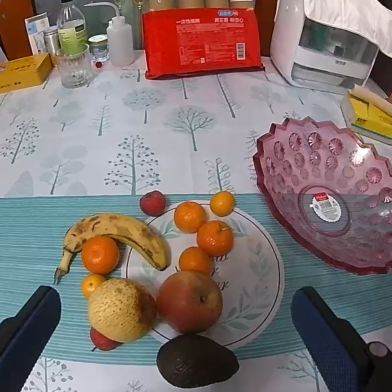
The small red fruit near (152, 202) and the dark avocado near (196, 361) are 0.20 meters apart.
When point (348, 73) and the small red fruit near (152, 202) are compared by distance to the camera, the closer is the small red fruit near (152, 202).
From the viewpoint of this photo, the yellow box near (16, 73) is 0.52 meters away.
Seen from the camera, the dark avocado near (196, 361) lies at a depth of 0.22 meters.
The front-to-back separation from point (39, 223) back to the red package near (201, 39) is 0.19 meters.
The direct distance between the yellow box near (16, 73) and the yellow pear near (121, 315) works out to 0.63 meters.
